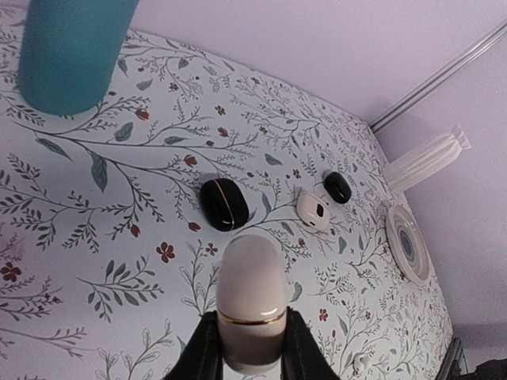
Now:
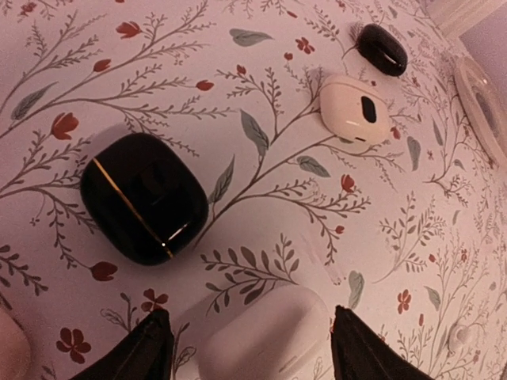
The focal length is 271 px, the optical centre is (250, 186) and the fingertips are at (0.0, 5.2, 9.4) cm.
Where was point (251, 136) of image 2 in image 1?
[264, 204]
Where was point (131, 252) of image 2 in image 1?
[217, 222]
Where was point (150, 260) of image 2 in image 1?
[223, 228]
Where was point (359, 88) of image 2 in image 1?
[318, 200]
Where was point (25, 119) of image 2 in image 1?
[171, 146]
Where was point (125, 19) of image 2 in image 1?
[222, 125]
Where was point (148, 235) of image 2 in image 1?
[229, 216]
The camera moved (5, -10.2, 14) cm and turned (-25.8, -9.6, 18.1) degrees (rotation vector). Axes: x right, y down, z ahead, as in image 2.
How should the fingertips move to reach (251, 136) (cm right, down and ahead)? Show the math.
Same point in image 1: (264, 204)
Lens distortion: small
Corrected for the turn = (264, 204) rotated by (25.8, 9.6, -18.1) degrees = (298, 63)
Shift in y = 63 - 136 = -73 px
Pixels from centre = 63 - 186 = -123 px
Depth = (focal length * move down - pixels from centre * move ahead) / shift = (271 * (-10.2) - (-123) * 14) / (-73) = (-2764.2 - (-1722)) / (-73) = -1042.2 / (-73) = 14.3 cm
Right of the camera = (x - centre x) * depth / focal length = (251 - 250) * 14.3 / 271 = 0.1 cm
Down from the camera = (y - centre y) * depth / focal length = (136 - 186) * 14.3 / 271 = -2.6 cm
From the fingertips = (right, down, depth) - fingertips = (0.1, -2.6, 14.3) - (0.0, 5.2, 9.4) = (0.1, -7.8, 4.9) cm
Would the fingertips close on that exact spot? no
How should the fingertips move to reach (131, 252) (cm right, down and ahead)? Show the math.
Same point in image 1: (217, 222)
Lens distortion: large, but it has little effect on this depth
Corrected for the turn = (217, 222) rotated by (25.8, 9.6, -18.1) degrees = (255, 100)
Shift in y = 100 - 252 = -152 px
Pixels from centre = 100 - 186 = -86 px
Depth = (focal length * move down - pixels from centre * move ahead) / shift = (271 * (-10.2) - (-86) * 14) / (-152) = (-2764.2 - (-1204)) / (-152) = -1560.2 / (-152) = 10.3 cm
Right of the camera ~ -5.0 cm
Down from the camera ~ 2.8 cm
From the fingertips = (right, down, depth) - fingertips = (-5.0, 2.8, 10.3) - (0.0, 5.2, 9.4) = (-5.0, -2.4, 0.9) cm
Would the fingertips close on that exact spot? no
